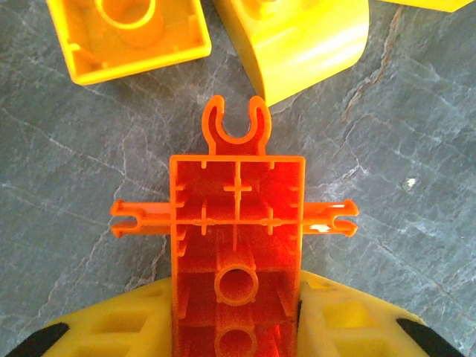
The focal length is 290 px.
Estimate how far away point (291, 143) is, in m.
0.092
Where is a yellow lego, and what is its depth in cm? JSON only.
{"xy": [139, 41], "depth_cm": 7.2}
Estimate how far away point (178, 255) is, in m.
0.070
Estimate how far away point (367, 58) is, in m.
0.091
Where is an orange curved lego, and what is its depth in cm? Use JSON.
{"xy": [236, 217], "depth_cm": 7.0}
